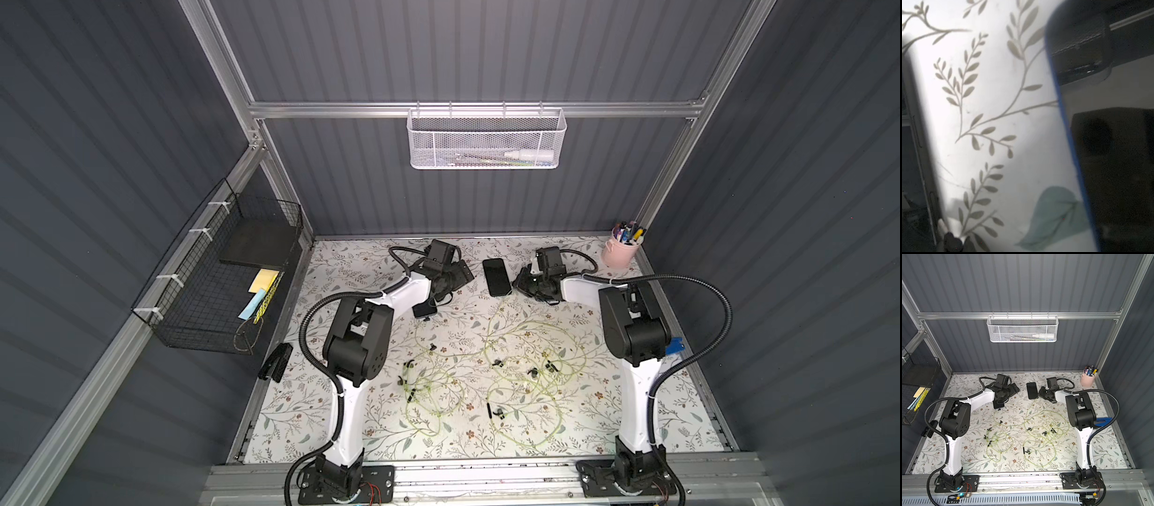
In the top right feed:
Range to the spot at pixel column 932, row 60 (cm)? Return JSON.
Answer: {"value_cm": 10.6}
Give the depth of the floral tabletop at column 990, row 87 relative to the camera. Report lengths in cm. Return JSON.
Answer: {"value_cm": 9.6}
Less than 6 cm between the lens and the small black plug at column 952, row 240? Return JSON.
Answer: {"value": false}
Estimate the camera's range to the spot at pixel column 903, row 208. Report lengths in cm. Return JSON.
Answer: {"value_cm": 10.1}
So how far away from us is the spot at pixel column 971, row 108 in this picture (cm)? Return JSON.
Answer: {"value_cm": 9.7}
